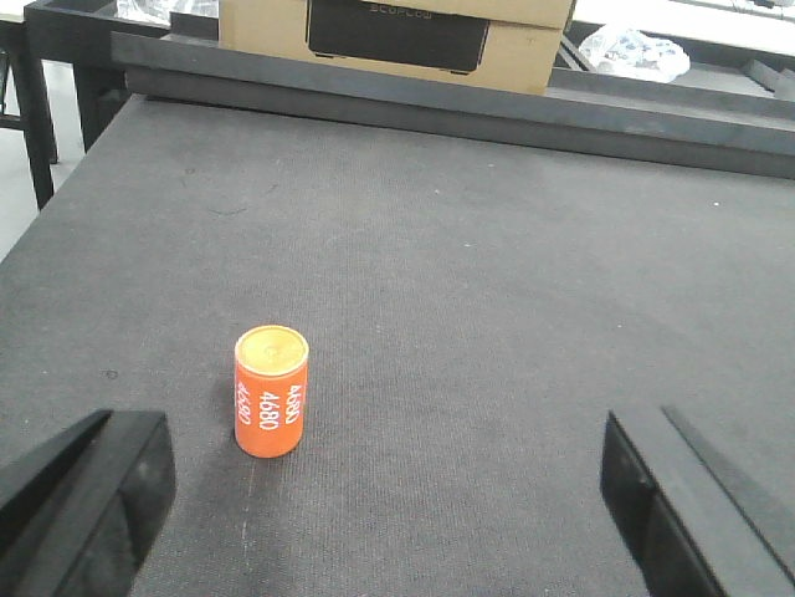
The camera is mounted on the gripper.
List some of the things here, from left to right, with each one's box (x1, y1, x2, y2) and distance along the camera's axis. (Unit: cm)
1. brown cardboard box: [220, 0, 570, 93]; 84.9 cm
2. orange cylindrical can: [235, 326, 309, 458]; 37.3 cm
3. clear plastic bag: [580, 25, 691, 82]; 156.0 cm

